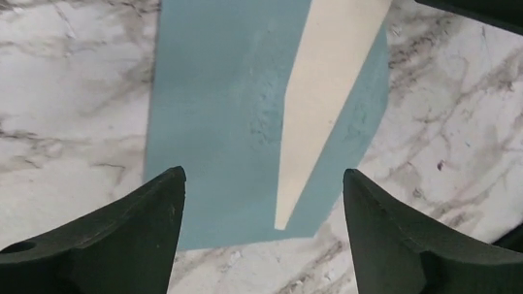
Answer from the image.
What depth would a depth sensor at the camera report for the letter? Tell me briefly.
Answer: From the lens, the letter is about 260 millimetres away.
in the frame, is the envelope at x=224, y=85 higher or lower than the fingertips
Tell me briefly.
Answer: In the frame, the envelope at x=224, y=85 appears higher than the fingertips.
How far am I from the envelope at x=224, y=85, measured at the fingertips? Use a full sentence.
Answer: The gap between the jaw tips and the envelope is about 97 millimetres.
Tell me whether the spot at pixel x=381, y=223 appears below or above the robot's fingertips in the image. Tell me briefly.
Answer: In the image, the spot at pixel x=381, y=223 is below the robot's fingertips.
